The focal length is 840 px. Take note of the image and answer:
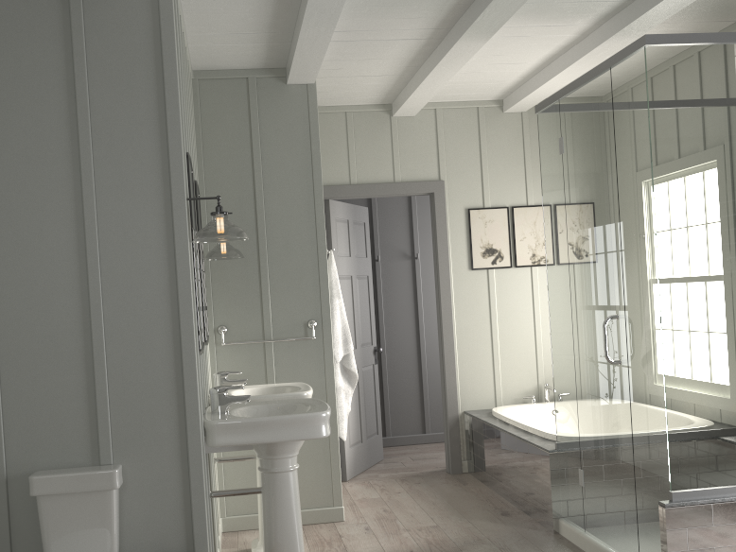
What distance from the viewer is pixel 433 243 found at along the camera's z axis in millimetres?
6331

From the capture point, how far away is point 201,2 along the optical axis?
153 inches

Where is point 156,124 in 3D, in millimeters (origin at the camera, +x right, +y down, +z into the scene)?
(-824, -592, 3249)

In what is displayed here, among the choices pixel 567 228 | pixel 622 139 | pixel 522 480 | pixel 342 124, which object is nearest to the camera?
pixel 622 139

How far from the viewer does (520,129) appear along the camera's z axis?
21.1ft

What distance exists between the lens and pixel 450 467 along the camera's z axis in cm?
623

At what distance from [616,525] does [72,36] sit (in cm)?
320

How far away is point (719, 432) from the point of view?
3.49m

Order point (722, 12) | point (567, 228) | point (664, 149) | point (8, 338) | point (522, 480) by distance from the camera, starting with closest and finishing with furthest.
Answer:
point (8, 338)
point (664, 149)
point (567, 228)
point (722, 12)
point (522, 480)

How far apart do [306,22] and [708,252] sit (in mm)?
2073

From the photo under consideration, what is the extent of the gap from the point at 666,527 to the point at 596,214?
1.45m

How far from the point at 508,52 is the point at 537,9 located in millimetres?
752

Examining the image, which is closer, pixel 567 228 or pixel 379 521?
pixel 567 228

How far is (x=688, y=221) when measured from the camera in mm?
3495

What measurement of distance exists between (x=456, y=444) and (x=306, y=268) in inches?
79.5

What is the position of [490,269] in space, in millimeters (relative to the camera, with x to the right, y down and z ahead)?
(918, -44, 6336)

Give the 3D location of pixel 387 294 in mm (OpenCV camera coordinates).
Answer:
(173, 168, 7543)

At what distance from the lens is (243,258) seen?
5037mm

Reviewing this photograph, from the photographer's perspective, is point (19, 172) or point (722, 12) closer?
point (19, 172)

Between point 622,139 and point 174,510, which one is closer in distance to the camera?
point 174,510

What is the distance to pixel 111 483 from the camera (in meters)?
3.05

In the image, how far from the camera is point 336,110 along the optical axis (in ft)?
20.3

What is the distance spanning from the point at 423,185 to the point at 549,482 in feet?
8.21
